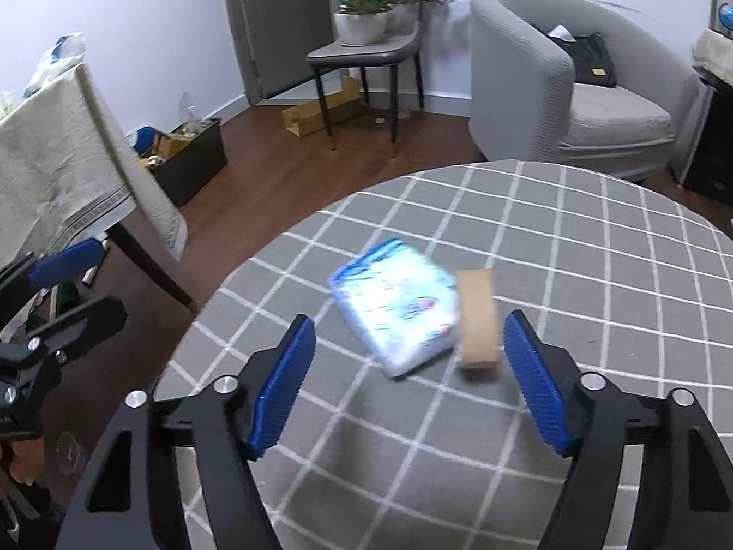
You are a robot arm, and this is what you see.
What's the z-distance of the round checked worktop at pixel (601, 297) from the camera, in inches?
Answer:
Maybe 7.2 in.
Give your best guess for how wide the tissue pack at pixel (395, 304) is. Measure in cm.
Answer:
Approximately 6.0 cm.
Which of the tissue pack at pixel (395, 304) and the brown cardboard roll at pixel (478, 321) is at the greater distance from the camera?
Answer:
My answer is the tissue pack.
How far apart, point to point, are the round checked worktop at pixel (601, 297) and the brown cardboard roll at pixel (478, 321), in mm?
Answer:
It comes to 99 mm.
